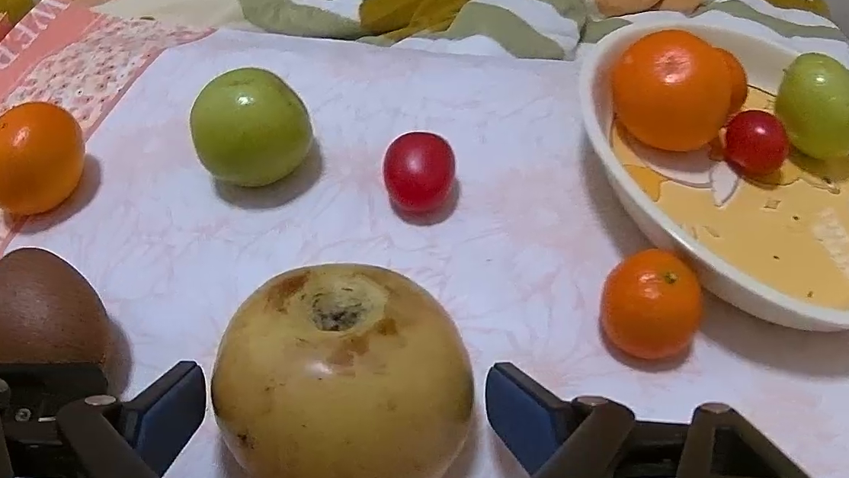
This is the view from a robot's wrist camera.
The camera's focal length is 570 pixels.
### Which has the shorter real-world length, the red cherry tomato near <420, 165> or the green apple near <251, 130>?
the red cherry tomato

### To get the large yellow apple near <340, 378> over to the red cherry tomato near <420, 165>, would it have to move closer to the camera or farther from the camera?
farther

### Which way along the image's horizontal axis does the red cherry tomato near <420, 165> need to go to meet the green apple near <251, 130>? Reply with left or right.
left

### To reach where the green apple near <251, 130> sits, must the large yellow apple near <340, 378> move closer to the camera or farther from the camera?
farther

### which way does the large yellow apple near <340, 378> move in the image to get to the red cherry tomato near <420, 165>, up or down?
up

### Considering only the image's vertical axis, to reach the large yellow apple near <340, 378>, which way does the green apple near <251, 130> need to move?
down

